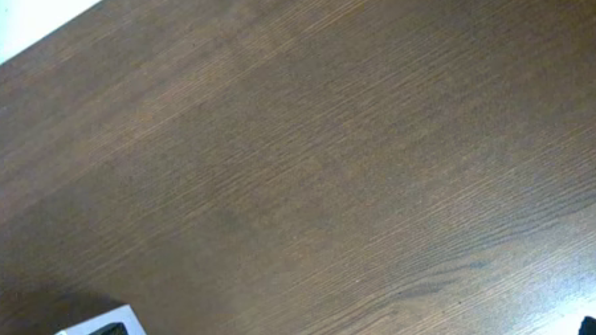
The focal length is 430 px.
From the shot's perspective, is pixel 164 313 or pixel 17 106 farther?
pixel 17 106

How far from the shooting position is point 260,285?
41.7cm

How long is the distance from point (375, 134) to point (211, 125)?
163 millimetres

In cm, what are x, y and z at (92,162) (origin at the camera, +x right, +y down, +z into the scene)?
(-20.8, -0.4, 45.9)

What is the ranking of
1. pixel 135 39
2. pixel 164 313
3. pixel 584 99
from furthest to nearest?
pixel 135 39 → pixel 164 313 → pixel 584 99

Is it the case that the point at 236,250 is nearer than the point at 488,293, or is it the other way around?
the point at 488,293

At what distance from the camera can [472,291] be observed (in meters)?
0.381

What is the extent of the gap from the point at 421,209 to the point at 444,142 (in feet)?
0.221

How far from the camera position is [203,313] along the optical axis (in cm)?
42.4

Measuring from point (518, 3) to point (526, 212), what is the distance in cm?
19.8

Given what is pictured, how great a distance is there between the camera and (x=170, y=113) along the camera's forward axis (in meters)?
0.448

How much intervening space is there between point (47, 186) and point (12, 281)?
0.105 meters

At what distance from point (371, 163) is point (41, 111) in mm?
345

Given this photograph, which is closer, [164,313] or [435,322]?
[435,322]

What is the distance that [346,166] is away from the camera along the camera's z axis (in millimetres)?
412

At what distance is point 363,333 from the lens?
0.395 m

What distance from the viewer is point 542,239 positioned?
0.373 m

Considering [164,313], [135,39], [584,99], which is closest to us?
[584,99]

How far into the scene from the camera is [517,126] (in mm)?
386

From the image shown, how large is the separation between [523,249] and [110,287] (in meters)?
0.405

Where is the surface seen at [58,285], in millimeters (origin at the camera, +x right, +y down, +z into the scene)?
(-242, 121, 454)

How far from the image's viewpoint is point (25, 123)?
1.559 ft

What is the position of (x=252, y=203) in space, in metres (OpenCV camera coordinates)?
(-0.043, 0.035, 0.425)
